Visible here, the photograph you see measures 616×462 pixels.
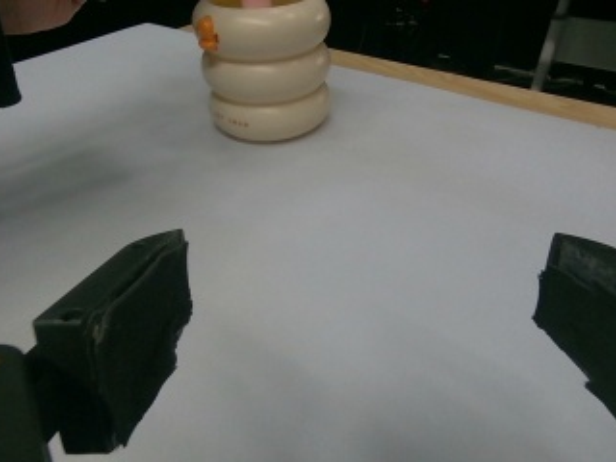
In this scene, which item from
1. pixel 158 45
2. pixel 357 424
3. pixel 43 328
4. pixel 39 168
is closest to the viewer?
pixel 43 328

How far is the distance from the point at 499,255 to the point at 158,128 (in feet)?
0.965

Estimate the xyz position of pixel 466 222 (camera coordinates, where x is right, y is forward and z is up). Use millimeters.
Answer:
(99, 257, 5)

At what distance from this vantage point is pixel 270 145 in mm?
339

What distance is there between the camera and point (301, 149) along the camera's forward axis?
1.090ft

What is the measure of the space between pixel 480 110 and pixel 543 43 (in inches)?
58.84

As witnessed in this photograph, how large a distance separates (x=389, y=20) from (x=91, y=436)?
1.848m

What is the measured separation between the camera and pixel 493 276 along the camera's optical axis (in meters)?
0.223

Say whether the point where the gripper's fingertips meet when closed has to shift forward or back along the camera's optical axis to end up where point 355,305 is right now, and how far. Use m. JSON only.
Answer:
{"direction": "forward", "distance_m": 0.102}

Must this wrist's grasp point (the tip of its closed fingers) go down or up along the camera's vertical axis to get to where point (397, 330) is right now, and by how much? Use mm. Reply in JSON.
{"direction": "down", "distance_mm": 41}

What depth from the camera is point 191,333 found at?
0.206 m

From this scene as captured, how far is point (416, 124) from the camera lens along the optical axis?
1.166 feet

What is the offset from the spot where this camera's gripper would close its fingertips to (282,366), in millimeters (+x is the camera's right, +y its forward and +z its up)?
(-24, 78, -55)

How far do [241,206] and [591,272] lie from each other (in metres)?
0.228

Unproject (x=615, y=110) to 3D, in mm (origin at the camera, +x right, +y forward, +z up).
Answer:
(303, 401, 119)

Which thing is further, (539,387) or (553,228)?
(553,228)

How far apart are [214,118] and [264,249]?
0.151m

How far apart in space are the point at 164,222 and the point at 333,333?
0.137 m

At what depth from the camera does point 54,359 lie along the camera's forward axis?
0.203ft

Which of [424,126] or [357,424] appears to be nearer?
[357,424]

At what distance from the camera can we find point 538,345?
190 mm

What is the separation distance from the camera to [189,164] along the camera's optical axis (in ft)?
1.058

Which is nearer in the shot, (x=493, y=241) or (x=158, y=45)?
(x=493, y=241)

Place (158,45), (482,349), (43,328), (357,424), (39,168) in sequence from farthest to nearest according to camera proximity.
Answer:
(158,45), (39,168), (482,349), (357,424), (43,328)

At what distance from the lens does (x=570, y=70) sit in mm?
1554

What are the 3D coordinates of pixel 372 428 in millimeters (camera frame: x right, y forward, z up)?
(26, 167, -79)

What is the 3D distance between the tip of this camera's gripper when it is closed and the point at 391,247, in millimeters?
137
